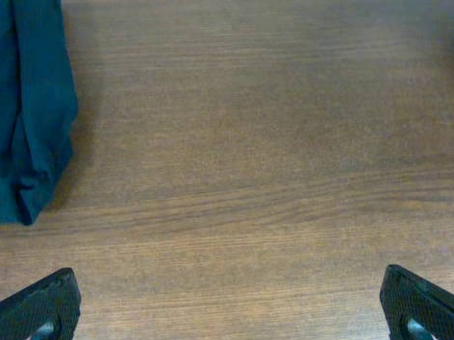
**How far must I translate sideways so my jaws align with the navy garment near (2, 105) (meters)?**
Roughly 0.20 m to the left.

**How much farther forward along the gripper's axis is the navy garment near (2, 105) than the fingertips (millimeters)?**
192 mm from the fingertips.

